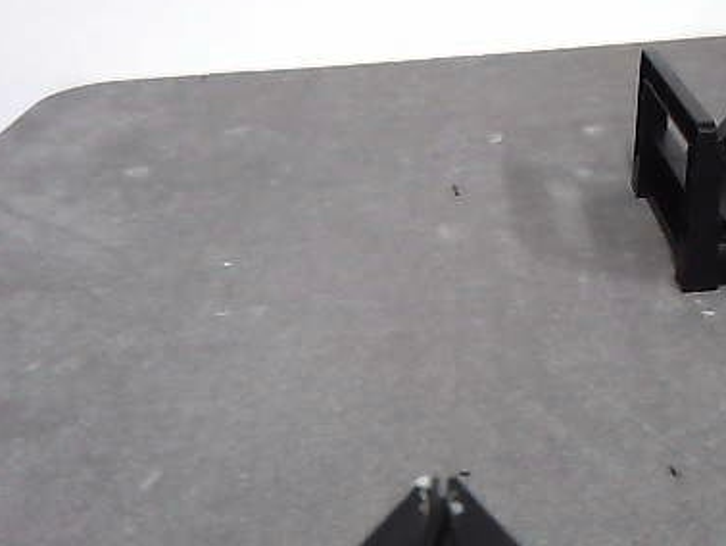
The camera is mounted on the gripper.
Input: What is the true 3D distance from the spot at (x=515, y=266) to the spot at (x=440, y=322)?
Output: The distance separating the spot at (x=515, y=266) and the spot at (x=440, y=322) is roughly 6 centimeters.
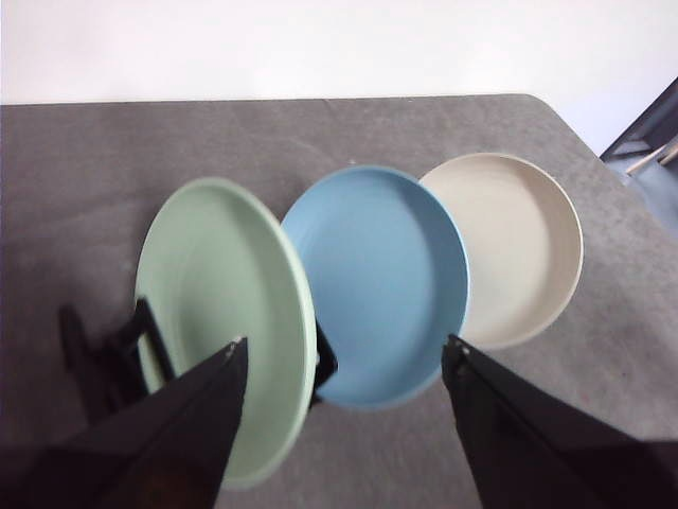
Input: What is the true 3D distance from the spot at (x=207, y=271) to the spot at (x=533, y=467)?
Output: The distance separating the spot at (x=207, y=271) and the spot at (x=533, y=467) is roughly 31 centimeters.
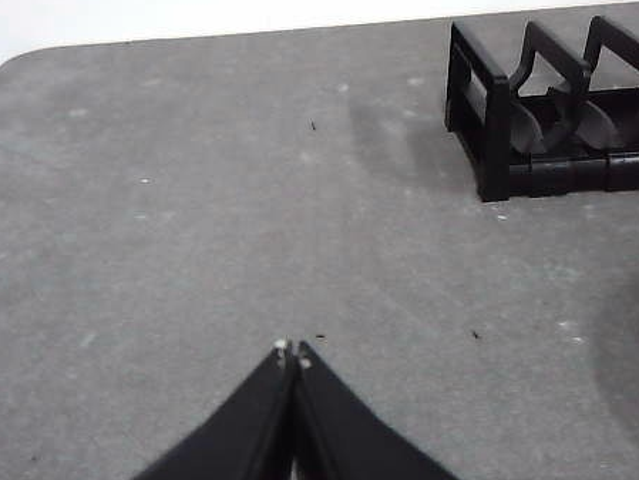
Input: What is the true 3D distance from the spot at (x=86, y=157) to the spot at (x=157, y=365)?
Output: The distance separating the spot at (x=86, y=157) and the spot at (x=157, y=365) is roughly 25 centimeters.
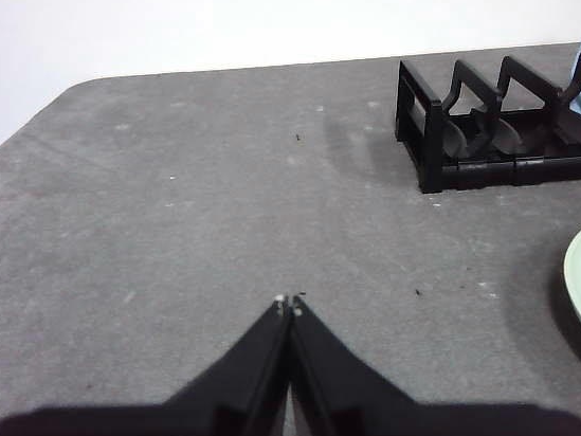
Input: What is the true 3D distance from the spot at (x=357, y=339) to the spot at (x=261, y=53)?
Output: The distance separating the spot at (x=357, y=339) and the spot at (x=261, y=53) is roughly 57 centimeters.
